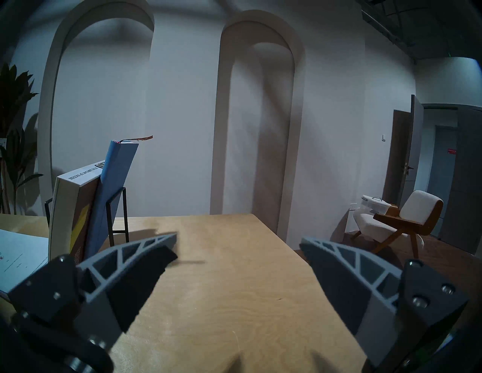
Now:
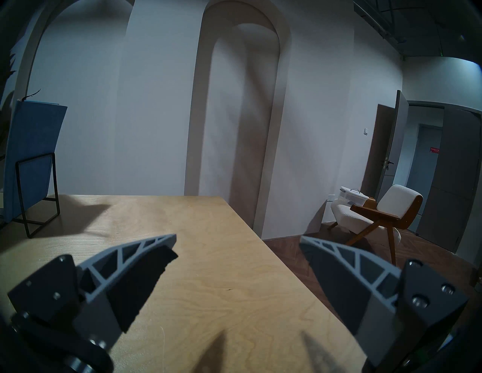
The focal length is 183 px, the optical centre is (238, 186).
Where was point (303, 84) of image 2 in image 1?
[319, 98]
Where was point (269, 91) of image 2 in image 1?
[286, 106]
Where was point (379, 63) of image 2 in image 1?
[392, 69]
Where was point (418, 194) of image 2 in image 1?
[438, 199]
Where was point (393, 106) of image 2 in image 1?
[409, 110]
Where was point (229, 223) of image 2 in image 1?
[266, 240]
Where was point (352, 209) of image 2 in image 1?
[375, 218]
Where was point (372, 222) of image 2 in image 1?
[395, 230]
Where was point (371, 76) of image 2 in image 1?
[385, 83]
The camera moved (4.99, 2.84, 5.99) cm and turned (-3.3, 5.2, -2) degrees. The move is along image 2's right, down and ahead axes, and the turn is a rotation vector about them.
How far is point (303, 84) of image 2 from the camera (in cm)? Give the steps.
Match in image 1: (319, 98)
Lens distortion: too large to triangulate
Estimated depth ≈ 157.7 cm
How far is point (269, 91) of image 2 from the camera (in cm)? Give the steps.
Match in image 1: (286, 106)
Lens distortion: small
Without the rotation = (286, 106) rotated by (3.3, -5.2, 2) degrees = (273, 96)
Shift in y = 96 - 91 = 5 px, too small to triangulate
Estimated depth ≈ 167.2 cm
